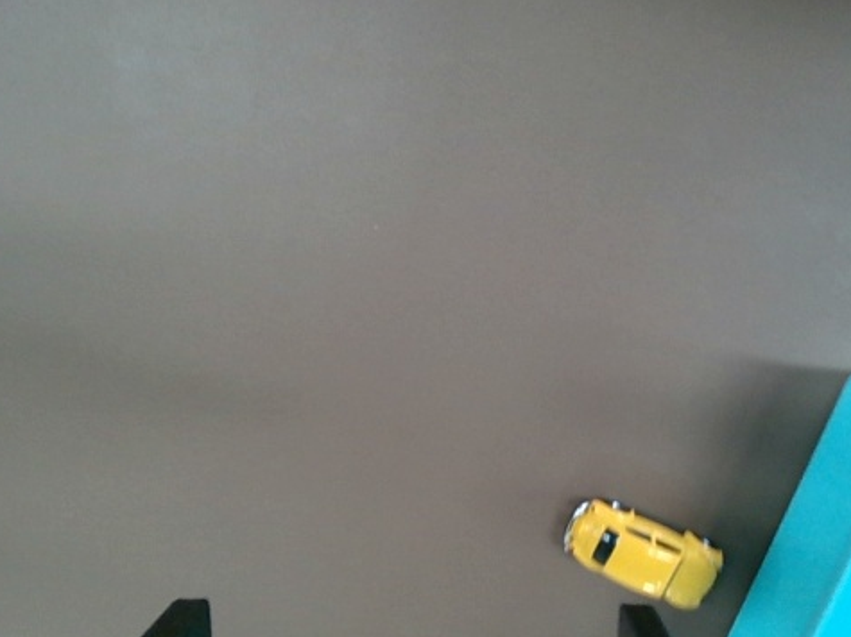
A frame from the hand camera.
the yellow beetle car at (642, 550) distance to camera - 46 centimeters
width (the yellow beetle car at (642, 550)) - 5 centimeters
